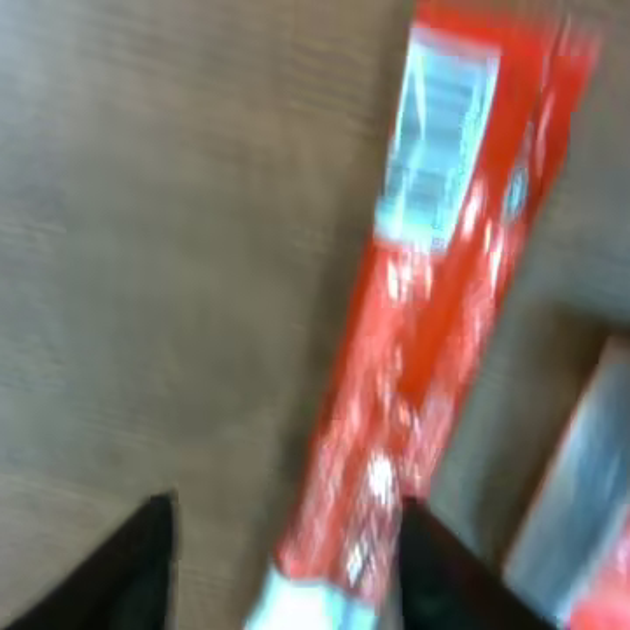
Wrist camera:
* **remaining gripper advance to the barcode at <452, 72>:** 0.033 m
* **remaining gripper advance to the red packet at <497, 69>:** 0.033 m
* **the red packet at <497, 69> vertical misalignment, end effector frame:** 0.069 m up
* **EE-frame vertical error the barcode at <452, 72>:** 0.069 m up
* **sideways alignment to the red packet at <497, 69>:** 0.036 m right
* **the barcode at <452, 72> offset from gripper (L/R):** 0.028 m right
